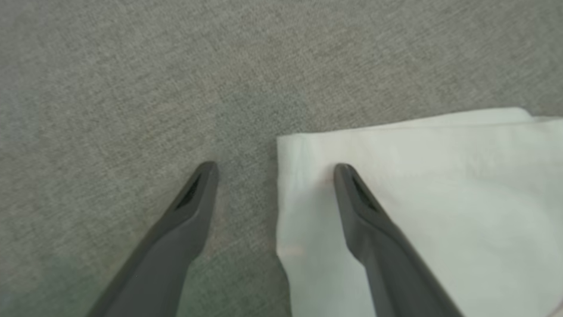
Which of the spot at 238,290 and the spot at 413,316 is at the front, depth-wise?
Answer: the spot at 413,316
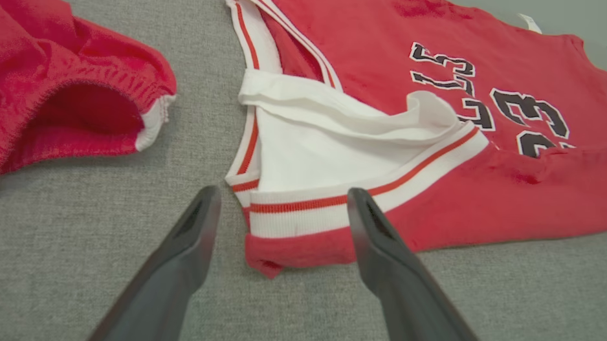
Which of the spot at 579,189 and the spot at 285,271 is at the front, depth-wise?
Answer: the spot at 285,271
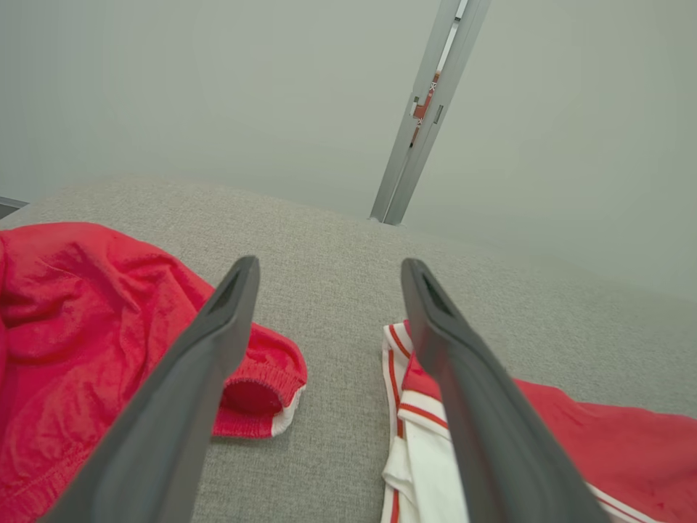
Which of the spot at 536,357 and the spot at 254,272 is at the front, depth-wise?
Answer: the spot at 254,272
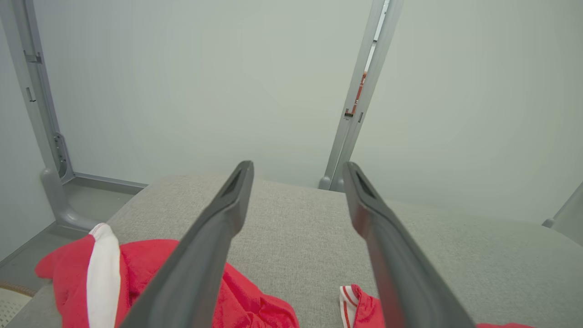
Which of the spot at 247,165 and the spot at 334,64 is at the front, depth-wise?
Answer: the spot at 247,165
